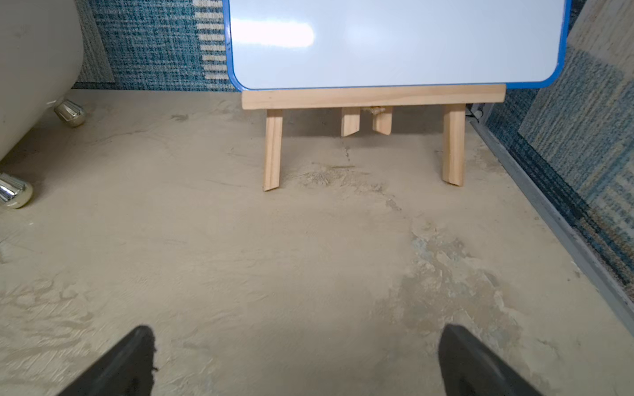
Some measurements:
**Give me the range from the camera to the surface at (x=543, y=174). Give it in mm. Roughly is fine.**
360 millimeters

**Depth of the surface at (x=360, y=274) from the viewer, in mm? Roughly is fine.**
233 millimeters

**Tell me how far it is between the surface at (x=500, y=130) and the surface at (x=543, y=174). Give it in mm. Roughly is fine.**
95 millimeters

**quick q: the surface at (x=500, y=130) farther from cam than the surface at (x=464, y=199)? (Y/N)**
Y

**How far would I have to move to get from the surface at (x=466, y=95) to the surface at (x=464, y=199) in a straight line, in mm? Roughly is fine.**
91 millimeters

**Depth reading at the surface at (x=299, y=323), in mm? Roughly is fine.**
205 millimeters

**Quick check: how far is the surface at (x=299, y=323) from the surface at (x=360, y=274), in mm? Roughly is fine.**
58 millimeters

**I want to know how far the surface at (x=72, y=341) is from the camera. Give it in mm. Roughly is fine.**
185 millimeters

